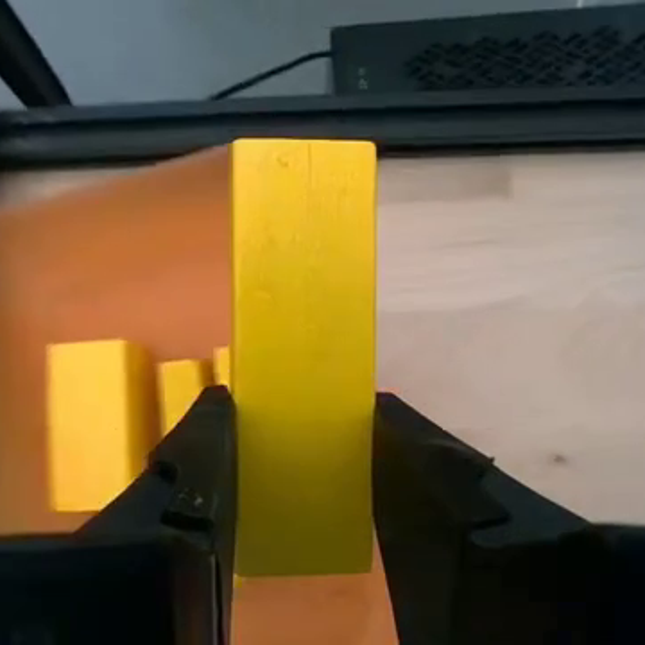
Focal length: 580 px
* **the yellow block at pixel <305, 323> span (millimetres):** 70
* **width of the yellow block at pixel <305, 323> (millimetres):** 23
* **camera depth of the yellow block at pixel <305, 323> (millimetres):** 94
